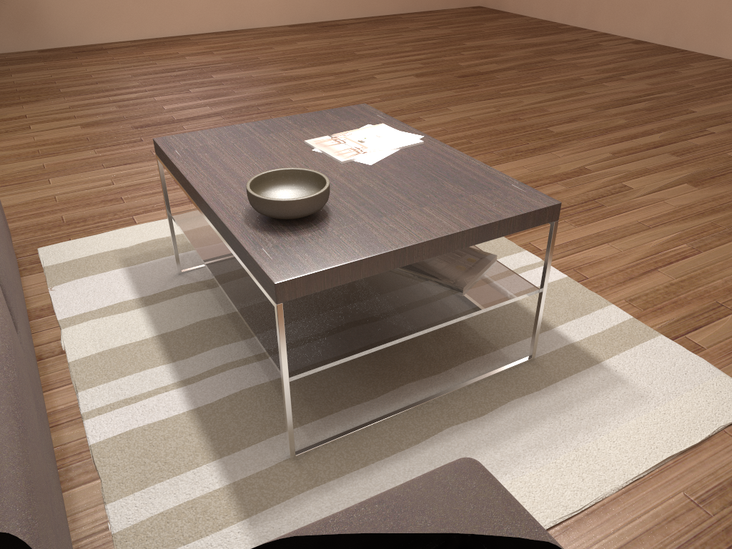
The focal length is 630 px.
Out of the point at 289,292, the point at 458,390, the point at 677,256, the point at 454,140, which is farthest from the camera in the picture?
the point at 454,140

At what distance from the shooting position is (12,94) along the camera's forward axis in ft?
15.6

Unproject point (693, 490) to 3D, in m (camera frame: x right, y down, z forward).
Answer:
(0.83, 0.55, 1.60)

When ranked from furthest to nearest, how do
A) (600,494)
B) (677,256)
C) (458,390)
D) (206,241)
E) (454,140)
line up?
(454,140)
(677,256)
(206,241)
(458,390)
(600,494)

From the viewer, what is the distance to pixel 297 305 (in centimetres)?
184

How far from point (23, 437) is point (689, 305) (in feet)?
7.10

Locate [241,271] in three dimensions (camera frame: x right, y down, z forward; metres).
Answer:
(-0.39, -0.01, 2.01)

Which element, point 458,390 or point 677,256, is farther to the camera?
point 677,256

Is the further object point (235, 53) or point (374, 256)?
point (235, 53)

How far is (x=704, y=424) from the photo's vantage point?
1787 mm

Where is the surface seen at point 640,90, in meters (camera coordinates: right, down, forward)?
(2.08, -1.40, 4.81)

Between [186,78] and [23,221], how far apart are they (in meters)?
2.61

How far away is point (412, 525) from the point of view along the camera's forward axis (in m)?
0.88

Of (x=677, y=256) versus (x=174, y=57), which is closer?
(x=677, y=256)

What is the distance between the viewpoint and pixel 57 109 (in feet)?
14.5

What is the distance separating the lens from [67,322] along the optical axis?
223cm

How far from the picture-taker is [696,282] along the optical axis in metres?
2.46

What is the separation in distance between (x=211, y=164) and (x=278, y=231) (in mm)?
534

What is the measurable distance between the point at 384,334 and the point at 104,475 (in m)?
0.82

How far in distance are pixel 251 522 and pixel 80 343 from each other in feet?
3.24

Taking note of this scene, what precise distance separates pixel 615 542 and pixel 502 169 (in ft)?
7.62

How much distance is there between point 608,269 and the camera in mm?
2543

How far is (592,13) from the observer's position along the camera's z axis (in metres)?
6.83
